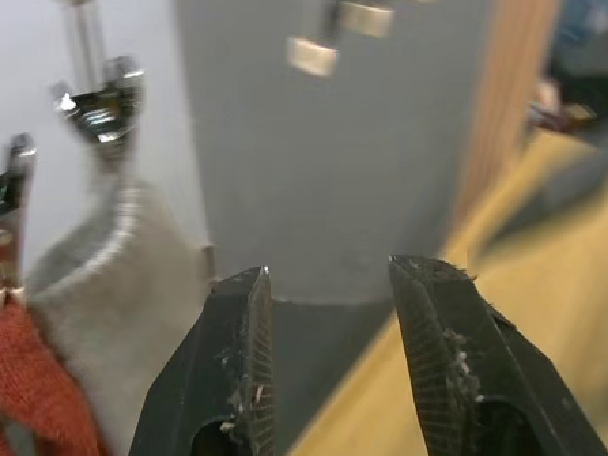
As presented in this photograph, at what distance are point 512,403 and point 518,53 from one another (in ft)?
1.513

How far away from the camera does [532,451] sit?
0.061 metres

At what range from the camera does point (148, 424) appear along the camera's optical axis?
65mm

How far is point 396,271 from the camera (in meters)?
0.097

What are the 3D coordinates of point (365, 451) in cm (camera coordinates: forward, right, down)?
(29.8, 3.5, 12.6)

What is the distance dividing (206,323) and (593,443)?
5.2 cm

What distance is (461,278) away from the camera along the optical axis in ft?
0.279

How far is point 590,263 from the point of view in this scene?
41.2cm

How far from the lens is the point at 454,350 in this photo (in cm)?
7.0

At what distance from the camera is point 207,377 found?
0.226ft

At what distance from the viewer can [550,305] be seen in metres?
0.379

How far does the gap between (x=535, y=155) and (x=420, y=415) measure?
1.677 feet

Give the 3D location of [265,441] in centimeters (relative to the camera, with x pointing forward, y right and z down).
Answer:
(7.1, -0.5, 2.9)

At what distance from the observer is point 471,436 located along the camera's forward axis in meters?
0.065

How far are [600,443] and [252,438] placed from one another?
0.040 meters

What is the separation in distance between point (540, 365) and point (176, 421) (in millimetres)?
46

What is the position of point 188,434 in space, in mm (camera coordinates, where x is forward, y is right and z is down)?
(62, -13, 24)
